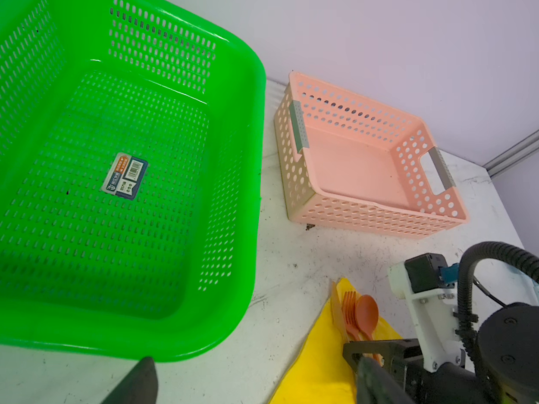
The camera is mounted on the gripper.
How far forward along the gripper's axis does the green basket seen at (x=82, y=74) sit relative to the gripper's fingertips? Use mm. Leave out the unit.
353
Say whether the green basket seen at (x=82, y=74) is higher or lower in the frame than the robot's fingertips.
higher
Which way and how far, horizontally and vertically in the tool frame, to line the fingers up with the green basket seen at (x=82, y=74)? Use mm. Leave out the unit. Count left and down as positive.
(226, -65)
